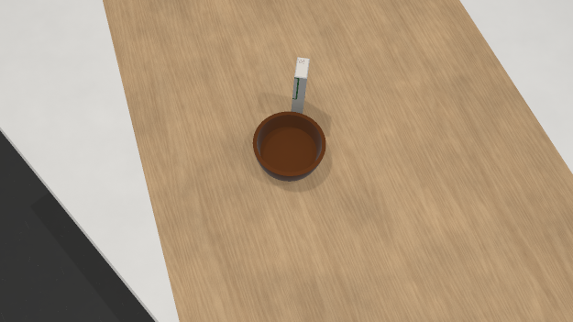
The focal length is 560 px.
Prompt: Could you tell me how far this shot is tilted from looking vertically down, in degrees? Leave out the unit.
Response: 27

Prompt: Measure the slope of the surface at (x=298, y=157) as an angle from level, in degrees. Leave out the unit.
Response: 0

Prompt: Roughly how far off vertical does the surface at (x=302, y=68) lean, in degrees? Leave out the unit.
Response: 90

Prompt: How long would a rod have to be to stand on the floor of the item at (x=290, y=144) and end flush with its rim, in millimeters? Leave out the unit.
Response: 17

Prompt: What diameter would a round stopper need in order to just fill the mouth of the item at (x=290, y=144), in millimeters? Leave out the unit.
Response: 60

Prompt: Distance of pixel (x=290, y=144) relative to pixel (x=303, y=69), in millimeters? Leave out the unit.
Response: 78

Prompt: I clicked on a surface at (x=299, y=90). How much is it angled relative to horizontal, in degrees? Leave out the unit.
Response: 90

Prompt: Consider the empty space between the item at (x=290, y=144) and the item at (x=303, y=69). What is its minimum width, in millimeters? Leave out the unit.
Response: 6

